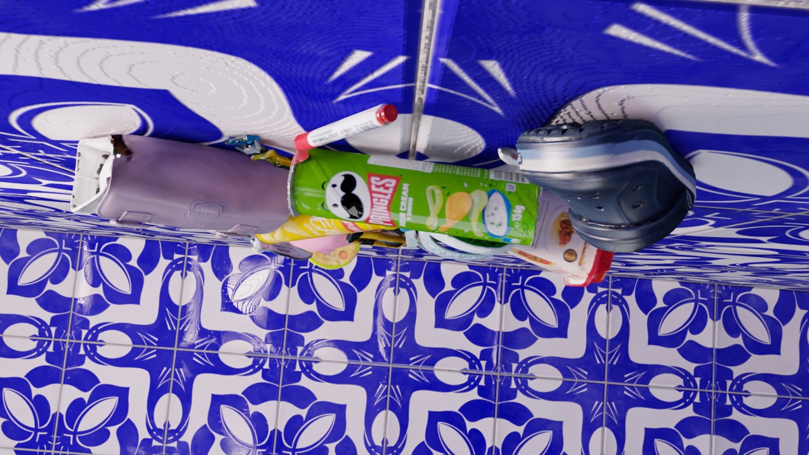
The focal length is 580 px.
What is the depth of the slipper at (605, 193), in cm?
47.8
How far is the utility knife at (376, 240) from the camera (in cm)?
88.6
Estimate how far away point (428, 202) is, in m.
0.522
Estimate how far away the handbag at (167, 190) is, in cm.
64.1
